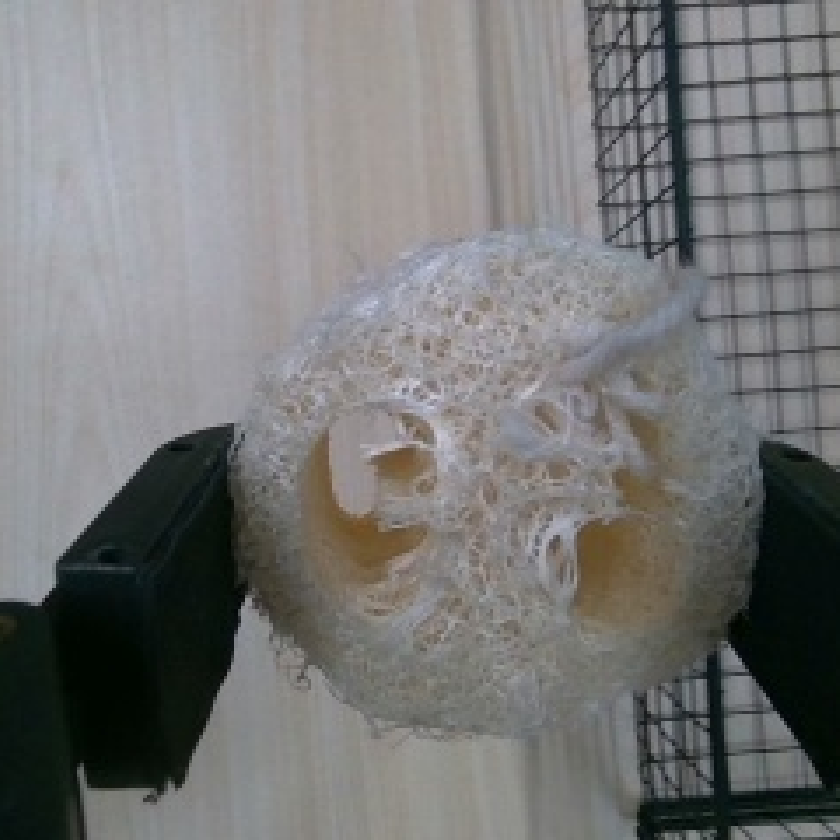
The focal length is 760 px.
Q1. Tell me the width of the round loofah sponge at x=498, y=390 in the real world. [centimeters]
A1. ~5.2 centimeters

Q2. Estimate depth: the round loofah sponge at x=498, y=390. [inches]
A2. ~2.7 inches

